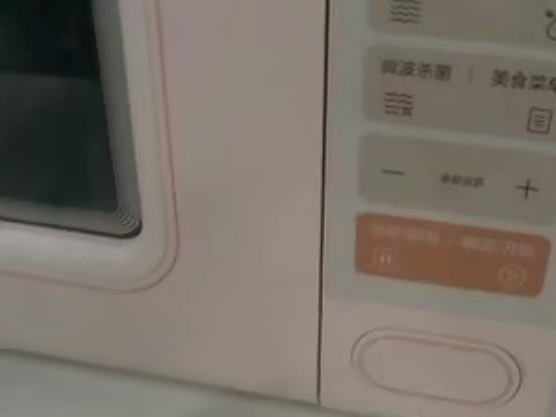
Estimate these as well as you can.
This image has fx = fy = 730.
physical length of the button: 0.057m
